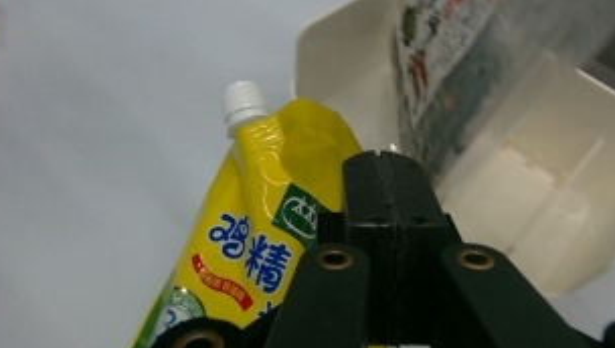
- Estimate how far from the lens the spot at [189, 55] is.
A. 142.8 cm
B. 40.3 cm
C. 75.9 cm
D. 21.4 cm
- B
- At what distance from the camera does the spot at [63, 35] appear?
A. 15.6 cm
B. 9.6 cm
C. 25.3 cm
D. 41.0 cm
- D
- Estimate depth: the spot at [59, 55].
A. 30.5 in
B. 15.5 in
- B
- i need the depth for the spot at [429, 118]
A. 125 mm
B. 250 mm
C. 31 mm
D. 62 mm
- B
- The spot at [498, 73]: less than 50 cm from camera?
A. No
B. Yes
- B
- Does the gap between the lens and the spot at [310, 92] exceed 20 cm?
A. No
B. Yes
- B
